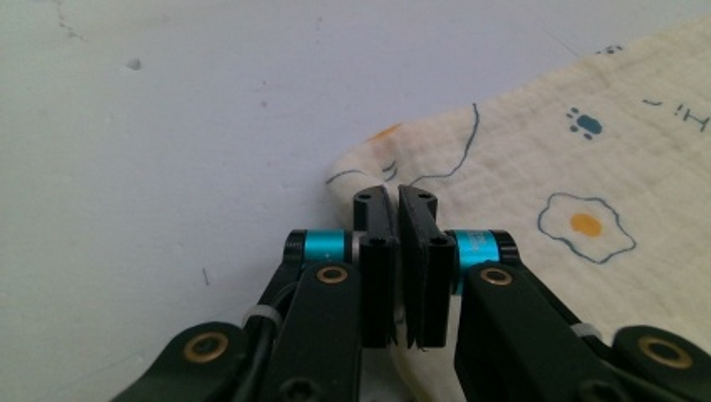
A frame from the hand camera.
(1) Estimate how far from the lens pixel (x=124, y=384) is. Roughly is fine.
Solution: 9 cm.
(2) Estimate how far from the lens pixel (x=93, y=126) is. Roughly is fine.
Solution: 13 cm.
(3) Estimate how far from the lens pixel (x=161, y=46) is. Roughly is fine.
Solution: 16 cm.
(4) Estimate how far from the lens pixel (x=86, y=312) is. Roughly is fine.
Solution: 10 cm.
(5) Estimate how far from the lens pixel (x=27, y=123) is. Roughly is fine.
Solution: 13 cm.
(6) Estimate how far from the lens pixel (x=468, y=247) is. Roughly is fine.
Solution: 8 cm.
